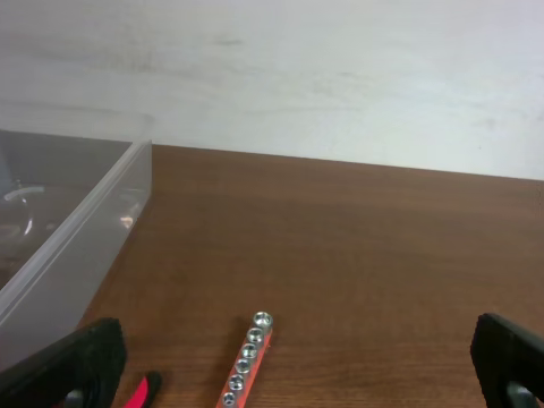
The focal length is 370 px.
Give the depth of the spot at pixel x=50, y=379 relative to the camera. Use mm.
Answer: 72 mm
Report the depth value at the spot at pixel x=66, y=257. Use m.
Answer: 0.259 m
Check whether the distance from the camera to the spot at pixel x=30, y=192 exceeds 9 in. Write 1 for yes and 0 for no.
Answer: 1
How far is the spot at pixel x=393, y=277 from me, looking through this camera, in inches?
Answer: 15.1 in
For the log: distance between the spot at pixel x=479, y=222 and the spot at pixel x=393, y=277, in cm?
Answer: 20.8 cm
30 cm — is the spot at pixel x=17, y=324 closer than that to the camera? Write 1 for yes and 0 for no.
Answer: 1
